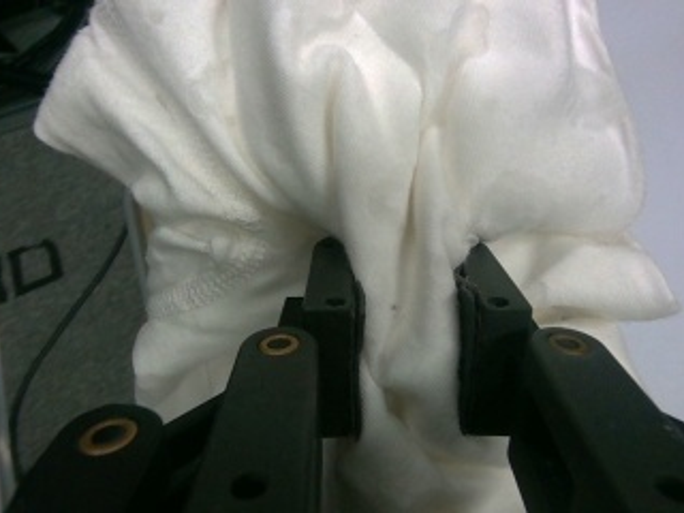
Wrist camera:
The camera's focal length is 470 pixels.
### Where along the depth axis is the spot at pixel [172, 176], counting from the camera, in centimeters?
9.8

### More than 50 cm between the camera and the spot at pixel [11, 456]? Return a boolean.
True

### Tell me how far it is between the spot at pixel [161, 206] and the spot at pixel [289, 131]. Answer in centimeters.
3.6

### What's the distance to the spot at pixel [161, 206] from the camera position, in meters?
0.103

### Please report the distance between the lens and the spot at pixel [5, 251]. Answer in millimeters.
1158

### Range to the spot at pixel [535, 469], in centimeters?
7.0

